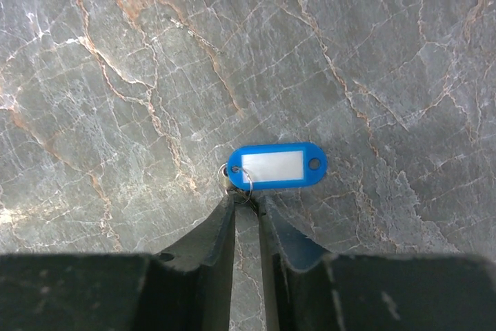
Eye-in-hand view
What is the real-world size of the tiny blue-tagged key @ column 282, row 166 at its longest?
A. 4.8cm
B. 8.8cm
A. 4.8cm
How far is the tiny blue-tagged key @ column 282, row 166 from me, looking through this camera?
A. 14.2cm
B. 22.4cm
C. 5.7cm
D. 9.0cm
A. 14.2cm
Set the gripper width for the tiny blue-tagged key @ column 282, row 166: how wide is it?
2.1cm.
